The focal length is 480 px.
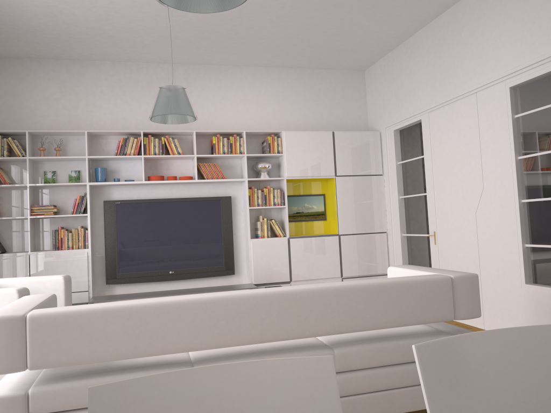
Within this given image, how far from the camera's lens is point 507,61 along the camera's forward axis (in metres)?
4.50

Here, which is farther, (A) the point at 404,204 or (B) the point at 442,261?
(A) the point at 404,204

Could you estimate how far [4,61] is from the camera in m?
6.08

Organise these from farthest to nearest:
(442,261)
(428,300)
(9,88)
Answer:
1. (9,88)
2. (442,261)
3. (428,300)

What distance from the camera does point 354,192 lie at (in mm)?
6782

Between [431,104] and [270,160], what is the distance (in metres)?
2.31

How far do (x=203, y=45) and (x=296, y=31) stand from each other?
1204mm

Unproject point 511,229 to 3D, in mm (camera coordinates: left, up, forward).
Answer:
(-2241, -316, 4520)

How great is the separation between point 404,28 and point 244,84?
2327 mm

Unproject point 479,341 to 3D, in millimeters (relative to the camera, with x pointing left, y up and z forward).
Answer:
(-473, -337, 1107)

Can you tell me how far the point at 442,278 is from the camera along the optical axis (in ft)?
9.03

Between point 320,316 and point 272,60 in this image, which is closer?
point 320,316

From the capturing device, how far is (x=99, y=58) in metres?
6.30

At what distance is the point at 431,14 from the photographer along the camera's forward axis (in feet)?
17.9

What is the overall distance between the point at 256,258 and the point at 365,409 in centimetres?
386

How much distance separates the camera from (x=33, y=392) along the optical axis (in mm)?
2175

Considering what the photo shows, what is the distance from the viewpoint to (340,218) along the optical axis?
22.0 feet

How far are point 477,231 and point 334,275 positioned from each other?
220cm

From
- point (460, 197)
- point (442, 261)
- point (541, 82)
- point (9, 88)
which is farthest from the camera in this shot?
point (9, 88)

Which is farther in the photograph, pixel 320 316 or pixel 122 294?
pixel 122 294

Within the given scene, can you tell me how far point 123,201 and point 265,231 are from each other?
1900 millimetres

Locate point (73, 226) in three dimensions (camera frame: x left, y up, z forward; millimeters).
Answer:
(2567, -384, 6078)

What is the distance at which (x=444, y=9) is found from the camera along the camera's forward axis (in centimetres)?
535
